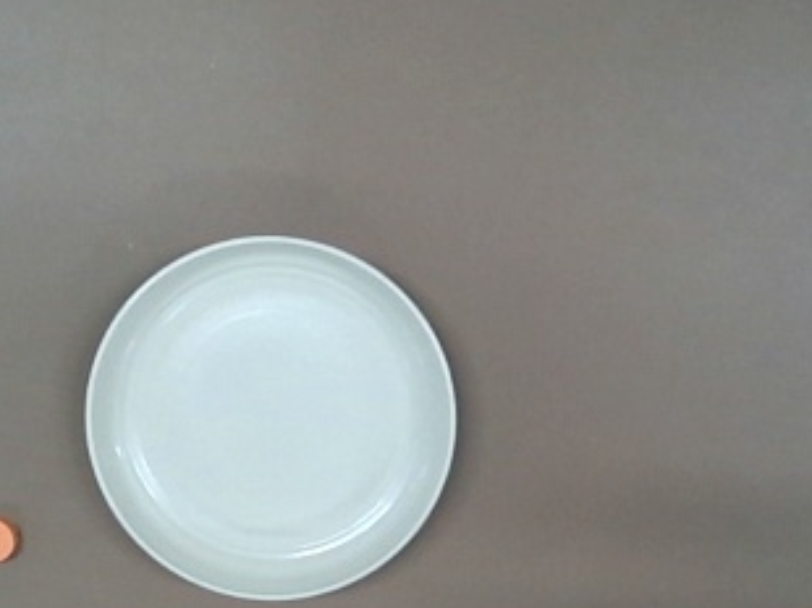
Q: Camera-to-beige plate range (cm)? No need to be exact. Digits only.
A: 56
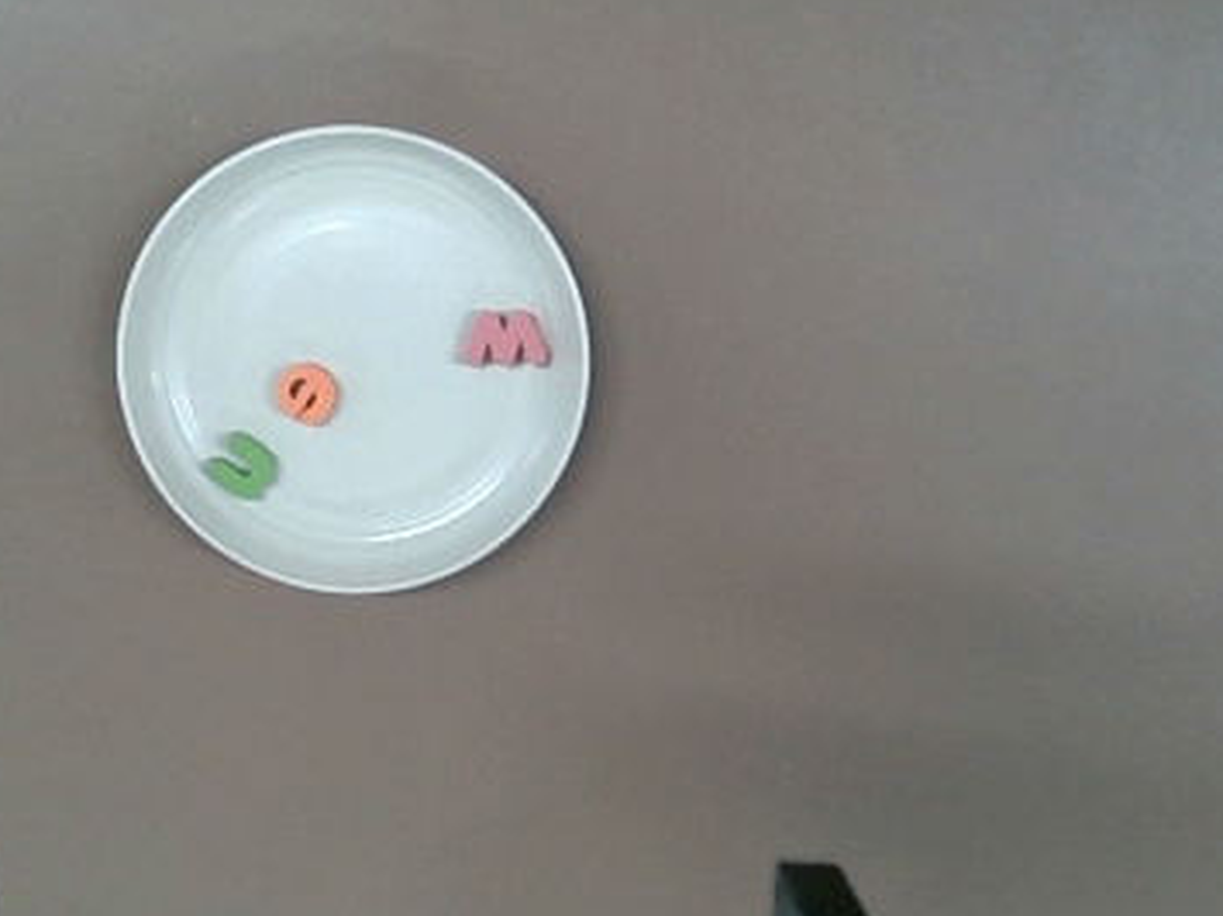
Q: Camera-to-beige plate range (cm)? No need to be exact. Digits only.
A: 57
